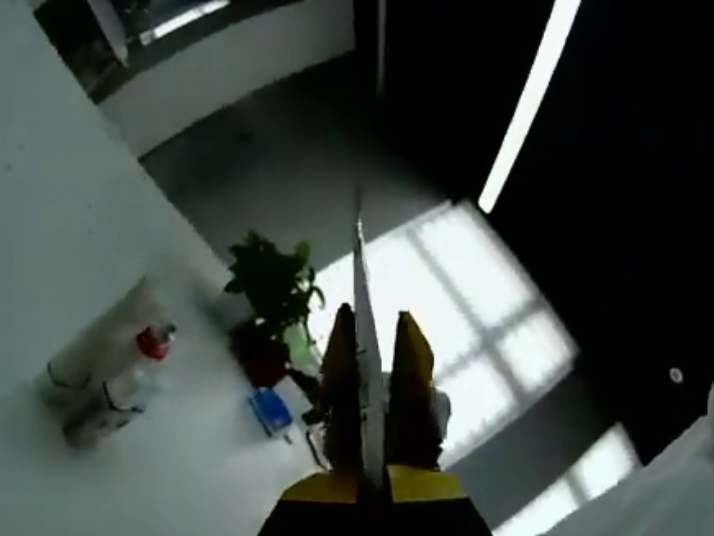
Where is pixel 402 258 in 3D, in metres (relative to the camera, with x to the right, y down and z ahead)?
(0.339, -0.076, 2.607)

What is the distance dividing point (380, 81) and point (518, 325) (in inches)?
96.20

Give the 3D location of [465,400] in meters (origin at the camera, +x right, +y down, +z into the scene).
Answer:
(0.754, 0.895, 2.175)

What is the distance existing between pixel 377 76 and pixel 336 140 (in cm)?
73.2

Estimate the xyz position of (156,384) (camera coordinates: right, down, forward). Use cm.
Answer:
(-18.4, 9.9, 26.4)

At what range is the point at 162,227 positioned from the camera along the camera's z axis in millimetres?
975

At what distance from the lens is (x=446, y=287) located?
2517 millimetres

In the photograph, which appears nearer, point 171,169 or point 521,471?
point 521,471

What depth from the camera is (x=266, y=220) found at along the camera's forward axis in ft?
8.89

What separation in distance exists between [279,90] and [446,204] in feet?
7.08

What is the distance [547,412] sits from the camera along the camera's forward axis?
2096 millimetres

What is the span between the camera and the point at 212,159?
9.678 feet

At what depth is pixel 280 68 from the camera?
2.54 meters

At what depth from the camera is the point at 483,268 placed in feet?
8.49

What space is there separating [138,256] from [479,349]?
223.6cm

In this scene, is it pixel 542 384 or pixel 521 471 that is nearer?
pixel 521 471

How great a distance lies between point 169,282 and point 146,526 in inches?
25.35

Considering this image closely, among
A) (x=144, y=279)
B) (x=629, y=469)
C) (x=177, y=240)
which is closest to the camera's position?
(x=144, y=279)

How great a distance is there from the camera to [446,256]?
2621 millimetres

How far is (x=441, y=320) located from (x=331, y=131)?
1979 mm

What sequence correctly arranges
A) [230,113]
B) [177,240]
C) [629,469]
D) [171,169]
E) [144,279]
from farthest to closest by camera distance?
[230,113]
[171,169]
[629,469]
[177,240]
[144,279]

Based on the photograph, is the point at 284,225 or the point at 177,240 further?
the point at 284,225

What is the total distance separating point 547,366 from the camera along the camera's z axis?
2258 mm
